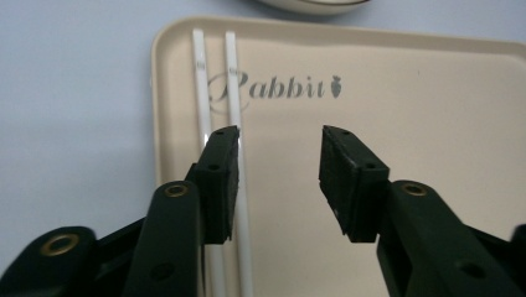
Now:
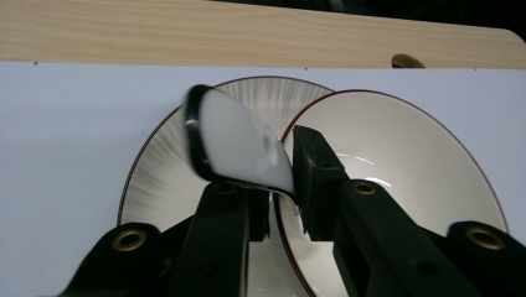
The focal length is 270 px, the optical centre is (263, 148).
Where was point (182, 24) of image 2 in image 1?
out of view
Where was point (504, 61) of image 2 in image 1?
out of view
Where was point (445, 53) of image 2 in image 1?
out of view
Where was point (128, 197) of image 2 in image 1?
out of view
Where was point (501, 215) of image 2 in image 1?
out of view
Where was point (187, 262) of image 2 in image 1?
on the gripper
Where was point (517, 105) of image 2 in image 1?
out of view
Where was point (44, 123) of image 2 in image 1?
out of view
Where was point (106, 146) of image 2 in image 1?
out of view
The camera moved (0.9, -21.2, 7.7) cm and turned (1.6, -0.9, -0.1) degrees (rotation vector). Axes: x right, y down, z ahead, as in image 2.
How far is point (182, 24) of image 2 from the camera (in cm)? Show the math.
In image 1: out of view, so can't triangulate
Depth by eye ~ 24.8 cm
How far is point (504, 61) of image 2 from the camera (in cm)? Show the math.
In image 1: out of view, so can't triangulate
Depth by eye ~ 36.7 cm
